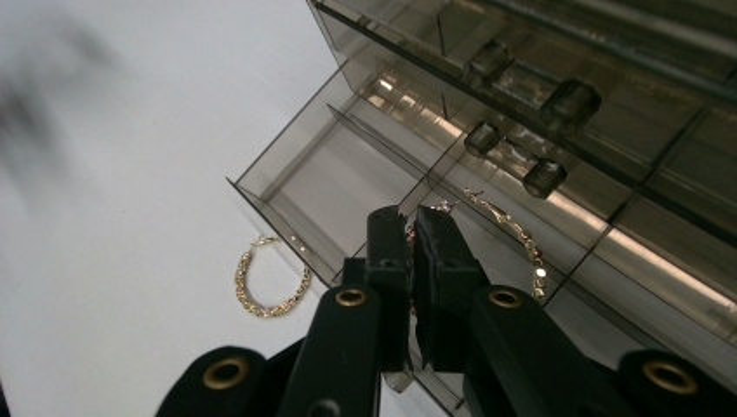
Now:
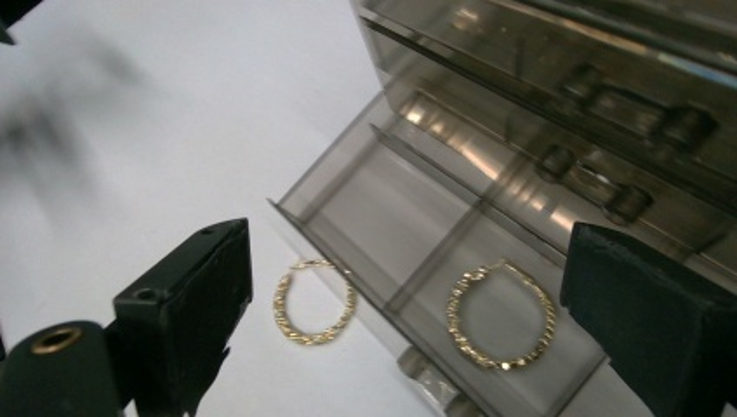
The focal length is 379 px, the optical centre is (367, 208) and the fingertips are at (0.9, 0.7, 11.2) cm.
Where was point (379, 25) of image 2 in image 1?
[326, 6]
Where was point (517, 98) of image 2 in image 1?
[446, 76]
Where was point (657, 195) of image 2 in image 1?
[571, 168]
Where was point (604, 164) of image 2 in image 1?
[529, 140]
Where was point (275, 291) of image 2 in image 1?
[237, 267]
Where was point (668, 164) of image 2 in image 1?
[575, 138]
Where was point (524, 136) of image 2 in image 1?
[464, 113]
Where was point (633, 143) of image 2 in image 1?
[534, 117]
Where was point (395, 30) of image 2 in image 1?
[341, 12]
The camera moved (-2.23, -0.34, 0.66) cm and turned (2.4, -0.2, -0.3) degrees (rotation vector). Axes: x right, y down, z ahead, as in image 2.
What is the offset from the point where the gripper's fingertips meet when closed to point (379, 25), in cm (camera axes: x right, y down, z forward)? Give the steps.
In image 1: (326, 6)
Lens distortion: small
Without the rotation = (326, 6) rotated by (-2.4, 0.2, 0.3) degrees = (329, 26)
Shift in x = 329 - 379 = -50 px
Pixels from centre = 329 - 367 = -38 px
Depth = (focal length · move right - pixels from centre · move ahead) / shift = (379 · (-2.23) - (-38) · 0.66) / (-50) = (-845.17 - (-25.08)) / (-50) = -820.09 / (-50) = 16.4 cm
Right of the camera = (x - centre x) · depth / focal length = (379 - 367) · 16.4 / 379 = 0.5 cm
Down from the camera = (y - centre y) · depth / focal length = (25 - 208) · 16.4 / 379 = -7.9 cm
Offset = (right, down, depth) - fingertips = (0.5, -7.9, 16.4) - (0.9, 0.7, 11.2) = (-0.4, -8.6, 5.2) cm
Between the fingers? no
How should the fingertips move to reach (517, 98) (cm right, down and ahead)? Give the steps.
In image 1: (446, 76)
Lens distortion: small
Without the rotation = (446, 76) rotated by (-2.4, 0.2, 0.3) degrees = (447, 94)
Shift in x = 447 - 517 = -70 px
Pixels from centre = 447 - 367 = 80 px
Depth = (focal length · move right - pixels from centre · move ahead) / shift = (379 · (-2.23) - 80 · 0.66) / (-70) = (-845.17 - 52.8) / (-70) = -897.97 / (-70) = 12.8 cm
Right of the camera = (x - centre x) · depth / focal length = (517 - 367) · 12.8 / 379 = 5.1 cm
Down from the camera = (y - centre y) · depth / focal length = (98 - 208) · 12.8 / 379 = -3.7 cm
Offset = (right, down, depth) - fingertips = (5.1, -3.7, 12.8) - (0.9, 0.7, 11.2) = (4.2, -4.4, 1.6) cm
Between the fingers? no
